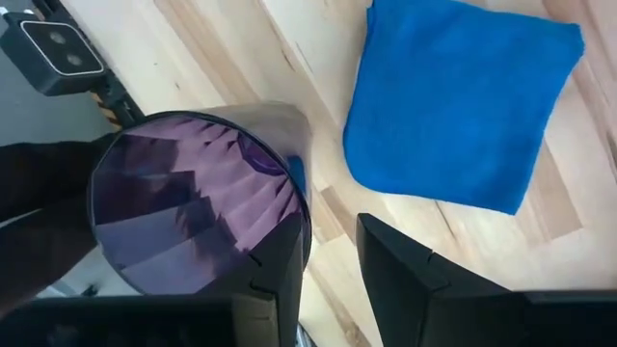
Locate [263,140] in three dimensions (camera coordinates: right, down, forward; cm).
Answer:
(-1.5, -1.2, 11.2)

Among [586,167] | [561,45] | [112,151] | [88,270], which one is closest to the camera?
[112,151]

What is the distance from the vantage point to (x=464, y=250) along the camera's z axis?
0.924 feet

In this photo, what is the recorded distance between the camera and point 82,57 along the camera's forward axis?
0.239 metres

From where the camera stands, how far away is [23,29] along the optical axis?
211mm

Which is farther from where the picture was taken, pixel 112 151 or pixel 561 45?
pixel 561 45

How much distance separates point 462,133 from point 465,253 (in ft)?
0.373

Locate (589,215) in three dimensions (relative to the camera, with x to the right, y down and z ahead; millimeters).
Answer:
(235, 35, 258)

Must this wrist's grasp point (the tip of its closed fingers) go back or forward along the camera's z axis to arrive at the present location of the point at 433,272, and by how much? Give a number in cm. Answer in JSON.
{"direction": "back", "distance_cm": 4.2}

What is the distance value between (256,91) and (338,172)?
0.315 feet

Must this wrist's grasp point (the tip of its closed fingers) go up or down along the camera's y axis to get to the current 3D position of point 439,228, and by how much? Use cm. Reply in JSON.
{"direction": "down", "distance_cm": 3.1}

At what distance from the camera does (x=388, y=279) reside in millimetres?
79

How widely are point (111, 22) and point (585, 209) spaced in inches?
16.44

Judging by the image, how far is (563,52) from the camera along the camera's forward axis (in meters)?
0.212

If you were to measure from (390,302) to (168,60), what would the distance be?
0.842ft

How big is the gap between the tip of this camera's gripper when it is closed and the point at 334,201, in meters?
0.172

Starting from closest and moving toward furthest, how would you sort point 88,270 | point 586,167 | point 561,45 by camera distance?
1. point 561,45
2. point 586,167
3. point 88,270

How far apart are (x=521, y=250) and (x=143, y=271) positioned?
0.296 metres

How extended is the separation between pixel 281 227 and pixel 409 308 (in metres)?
0.039

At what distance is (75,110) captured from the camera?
3.671 ft

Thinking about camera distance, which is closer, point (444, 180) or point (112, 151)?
point (112, 151)

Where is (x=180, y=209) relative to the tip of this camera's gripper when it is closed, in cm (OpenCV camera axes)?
(-7.5, 0.0, 5.1)

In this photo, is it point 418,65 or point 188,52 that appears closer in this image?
point 418,65

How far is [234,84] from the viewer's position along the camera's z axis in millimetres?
258

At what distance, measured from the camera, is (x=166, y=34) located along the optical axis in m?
0.251

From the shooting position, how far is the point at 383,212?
278 mm

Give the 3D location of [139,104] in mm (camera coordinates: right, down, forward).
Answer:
(-146, -60, 272)
